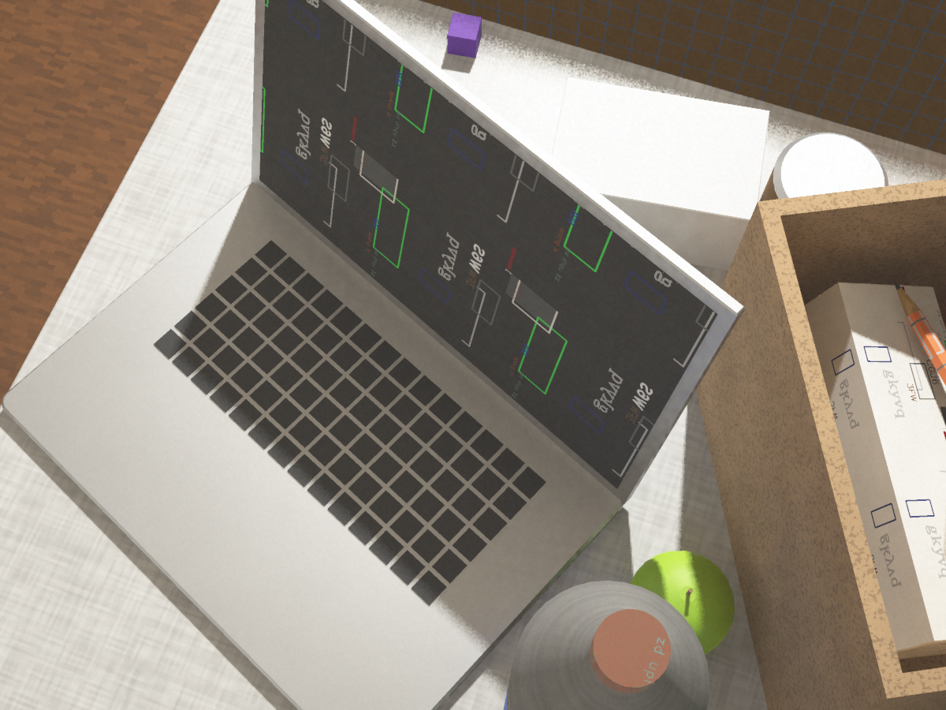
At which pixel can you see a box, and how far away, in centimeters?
[891, 446], 67.0 centimeters

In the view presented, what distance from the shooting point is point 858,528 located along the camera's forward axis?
1.947ft

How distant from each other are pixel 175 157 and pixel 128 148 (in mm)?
1097

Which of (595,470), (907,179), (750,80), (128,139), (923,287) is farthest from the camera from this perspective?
(128,139)

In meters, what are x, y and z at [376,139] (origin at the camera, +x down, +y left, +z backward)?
(-0.132, 0.059, -0.764)

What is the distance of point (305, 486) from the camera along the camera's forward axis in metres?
0.82

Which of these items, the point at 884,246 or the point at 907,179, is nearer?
the point at 884,246

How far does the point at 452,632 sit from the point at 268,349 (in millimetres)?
231

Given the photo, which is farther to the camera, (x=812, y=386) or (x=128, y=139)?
(x=128, y=139)

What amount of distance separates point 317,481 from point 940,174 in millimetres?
511

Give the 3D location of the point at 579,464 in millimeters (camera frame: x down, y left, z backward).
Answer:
(72, -70, -824)

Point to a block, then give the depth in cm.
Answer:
(464, 35), 94.6 cm

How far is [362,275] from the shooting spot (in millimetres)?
877

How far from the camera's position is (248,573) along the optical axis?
0.79m

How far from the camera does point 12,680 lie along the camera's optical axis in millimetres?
779

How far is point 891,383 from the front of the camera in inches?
27.08

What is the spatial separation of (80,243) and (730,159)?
1.31 meters

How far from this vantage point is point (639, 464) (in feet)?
2.54

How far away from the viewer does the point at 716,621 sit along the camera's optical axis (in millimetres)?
742
